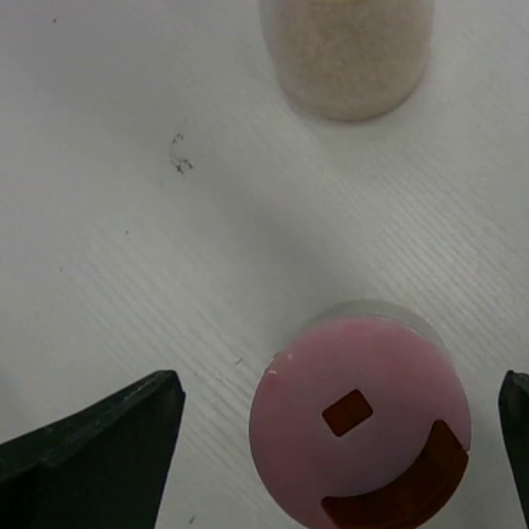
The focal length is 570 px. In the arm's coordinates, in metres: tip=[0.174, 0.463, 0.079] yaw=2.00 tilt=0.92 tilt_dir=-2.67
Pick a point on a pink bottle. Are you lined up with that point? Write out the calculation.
Pink bottle: pixel (356, 429)
Going straight down, the gripper lands at: (336, 383)
Error right in the picture ~ 0.007 m
Error up in the picture ~ -0.006 m
Picture right, in the arm's axes = (cos(yaw), sin(yaw)) = (cos(2.00), sin(2.00)) = (-0.416, 0.909)
Picture up, in the arm's axes = (-sin(yaw), cos(yaw)) = (-0.909, -0.416)
Move = error right * picture right + error up * picture up = 0.007 * (-0.416, 0.909) + (-0.006) * (-0.909, -0.416) = (0.003, 0.009) m
Goal = tip + move = (0.174, 0.463) + (0.003, 0.009) = (0.177, 0.472) m
Length of the move = sqrt(0.003**2 + 0.009**2) = 0.009 m
Lined up (within 0.02 m)? 0.009 < 0.02, so yes
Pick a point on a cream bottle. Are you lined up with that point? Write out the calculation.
Cream bottle: pixel (343, 36)
Going straight down, the gripper lands at: (336, 383)
Error right in the picture ~ 0.003 m
Error up in the picture ~ 0.100 m
Picture right, in the arm's axes = (cos(yaw), sin(yaw)) = (cos(2.00), sin(2.00)) = (-0.416, 0.909)
Picture up, in the arm's axes = (-sin(yaw), cos(yaw)) = (-0.909, -0.416)
Move = error right * picture right + error up * picture up = 0.003 * (-0.416, 0.909) + 0.100 * (-0.909, -0.416) = (-0.092, -0.039) m
Goal = tip + move = (0.174, 0.463) + (-0.092, -0.039) = (0.082, 0.424) m
Length of the move = sqrt((-0.092)**2 + (-0.039)**2) = 0.100 m
Lined up (within 0.02 m)? 0.100 >= 0.02, so no
